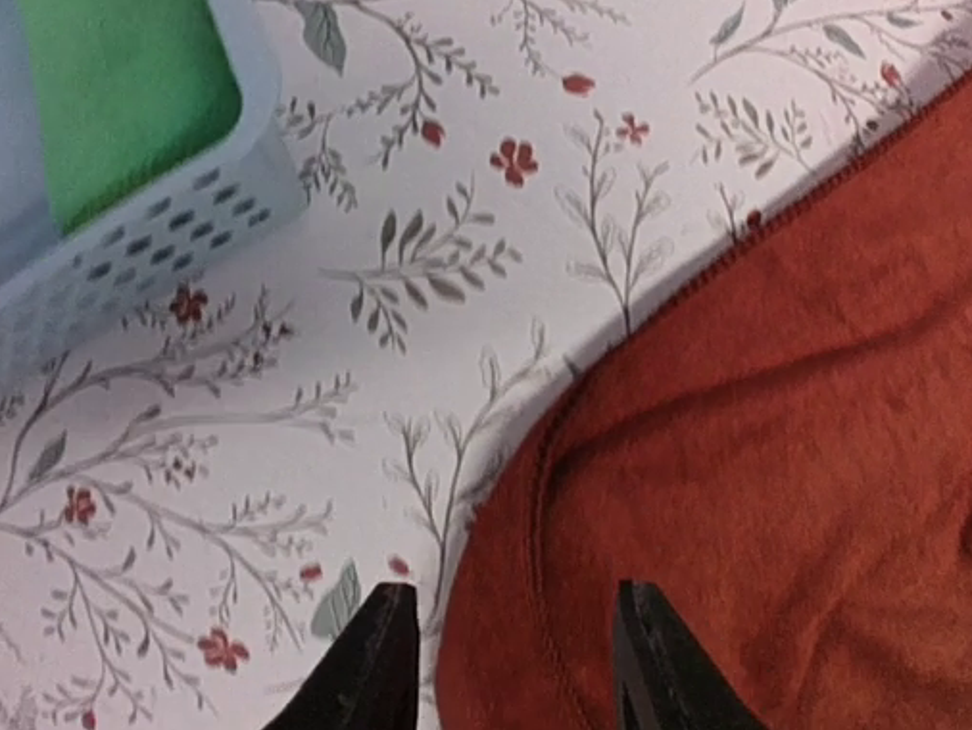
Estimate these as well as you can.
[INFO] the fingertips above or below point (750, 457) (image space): below
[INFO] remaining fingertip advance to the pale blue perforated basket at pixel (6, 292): 54 millimeters
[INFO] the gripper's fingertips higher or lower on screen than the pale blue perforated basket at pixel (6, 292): lower
